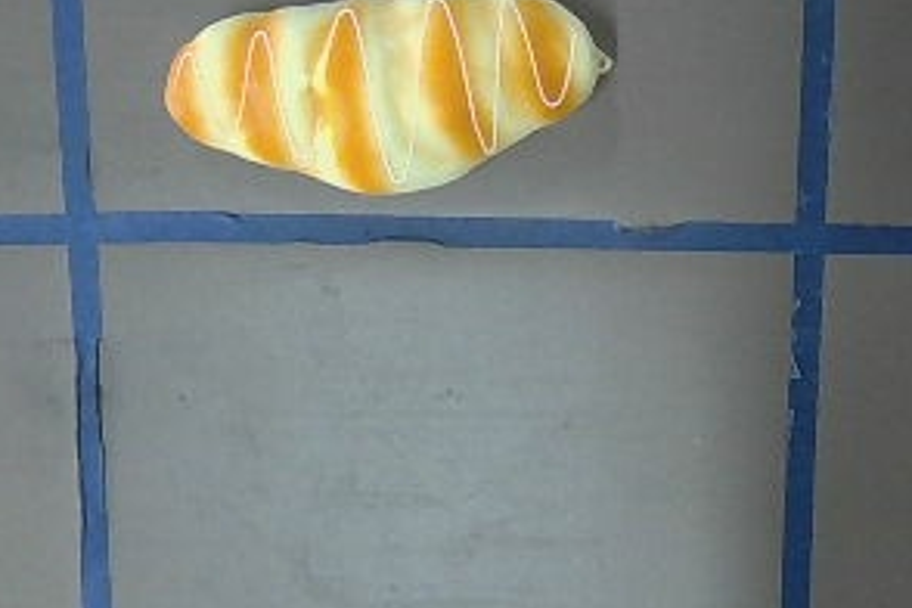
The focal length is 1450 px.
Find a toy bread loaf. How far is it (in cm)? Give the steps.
Location: (380, 94)
Opposite edges: (185, 127), (604, 55)
Span in the image = √((604 − 185)² + (127 − 55)²) = 425 px
Real span ≈ 13.2 cm
Distance from the camera = focal length × real span ÷ span in the image = 1450 × 13.2 ÷ 425 = 45.0 cm
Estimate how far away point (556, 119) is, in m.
0.45
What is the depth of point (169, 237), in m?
0.48
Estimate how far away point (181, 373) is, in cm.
48.9
